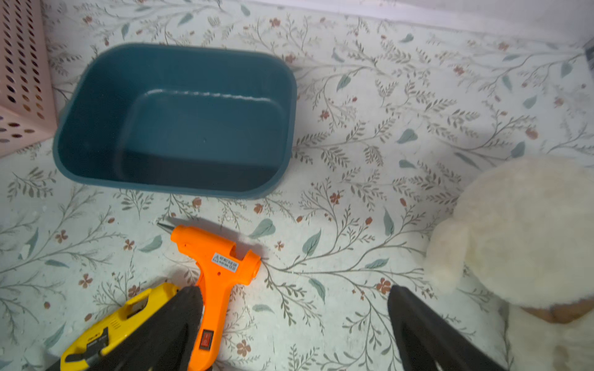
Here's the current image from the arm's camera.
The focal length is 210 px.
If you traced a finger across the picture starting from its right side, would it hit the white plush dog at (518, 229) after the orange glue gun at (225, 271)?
no
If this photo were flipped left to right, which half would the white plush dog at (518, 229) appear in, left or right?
left
